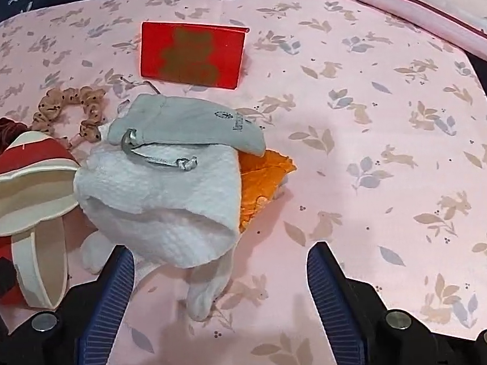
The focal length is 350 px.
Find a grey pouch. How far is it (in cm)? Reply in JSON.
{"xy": [154, 120], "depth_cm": 21.4}
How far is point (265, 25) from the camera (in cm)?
35.0
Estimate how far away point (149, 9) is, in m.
0.390
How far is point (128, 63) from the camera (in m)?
0.331
